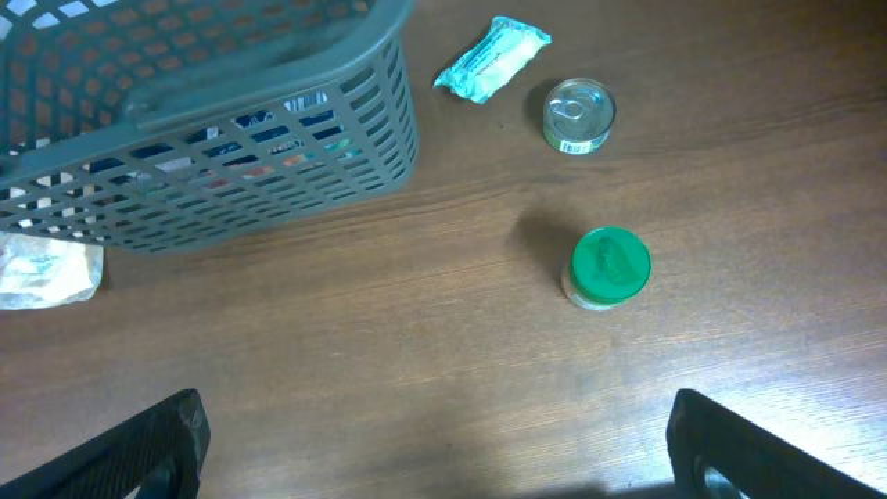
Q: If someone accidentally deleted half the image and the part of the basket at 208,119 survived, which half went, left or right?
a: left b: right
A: b
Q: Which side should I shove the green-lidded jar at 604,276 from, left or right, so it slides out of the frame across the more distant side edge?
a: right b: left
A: a
